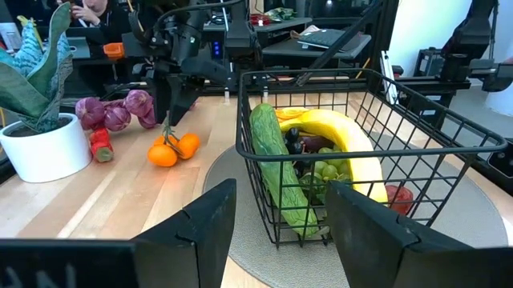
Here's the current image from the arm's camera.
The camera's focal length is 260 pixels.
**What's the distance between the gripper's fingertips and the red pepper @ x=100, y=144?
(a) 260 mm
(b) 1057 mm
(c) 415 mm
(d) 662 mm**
(c) 415 mm

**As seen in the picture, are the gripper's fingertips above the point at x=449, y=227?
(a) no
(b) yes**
(b) yes

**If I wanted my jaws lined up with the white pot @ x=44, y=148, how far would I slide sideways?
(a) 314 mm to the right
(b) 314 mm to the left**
(b) 314 mm to the left

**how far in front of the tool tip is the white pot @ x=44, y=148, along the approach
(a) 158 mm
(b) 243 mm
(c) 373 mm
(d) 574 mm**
(b) 243 mm

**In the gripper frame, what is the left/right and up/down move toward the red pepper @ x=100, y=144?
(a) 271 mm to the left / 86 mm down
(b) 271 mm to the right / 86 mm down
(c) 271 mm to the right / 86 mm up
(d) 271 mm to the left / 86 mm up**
(a) 271 mm to the left / 86 mm down

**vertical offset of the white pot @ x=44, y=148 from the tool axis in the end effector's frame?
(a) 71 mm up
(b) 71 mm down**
(b) 71 mm down

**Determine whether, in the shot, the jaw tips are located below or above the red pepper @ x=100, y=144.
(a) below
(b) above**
(a) below

